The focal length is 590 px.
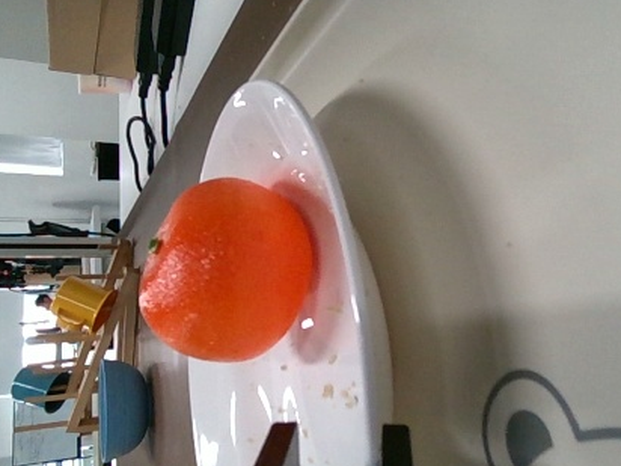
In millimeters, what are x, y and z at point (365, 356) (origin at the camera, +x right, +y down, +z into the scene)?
(13, 29, 137)

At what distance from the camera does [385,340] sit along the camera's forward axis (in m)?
0.183

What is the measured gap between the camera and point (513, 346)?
14.4 cm

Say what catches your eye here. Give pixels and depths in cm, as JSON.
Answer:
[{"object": "orange", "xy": [226, 269], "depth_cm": 21.5}]

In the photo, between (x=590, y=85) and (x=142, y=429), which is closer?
(x=590, y=85)

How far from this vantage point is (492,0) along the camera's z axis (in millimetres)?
156

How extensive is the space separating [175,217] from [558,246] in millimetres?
144

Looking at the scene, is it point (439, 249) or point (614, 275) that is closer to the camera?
point (614, 275)

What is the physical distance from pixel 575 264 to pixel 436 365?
63 millimetres

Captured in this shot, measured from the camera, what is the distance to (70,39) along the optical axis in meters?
0.908

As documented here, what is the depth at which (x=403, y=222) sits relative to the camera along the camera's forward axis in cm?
19.5

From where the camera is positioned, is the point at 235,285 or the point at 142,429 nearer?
the point at 235,285

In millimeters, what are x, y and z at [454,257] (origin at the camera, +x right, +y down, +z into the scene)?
(42, 7, 168)

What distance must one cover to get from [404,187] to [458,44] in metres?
0.049

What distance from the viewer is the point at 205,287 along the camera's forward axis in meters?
0.215

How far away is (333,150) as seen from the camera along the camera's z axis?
24.8cm

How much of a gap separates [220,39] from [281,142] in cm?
26.6

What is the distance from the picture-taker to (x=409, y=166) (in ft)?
0.633
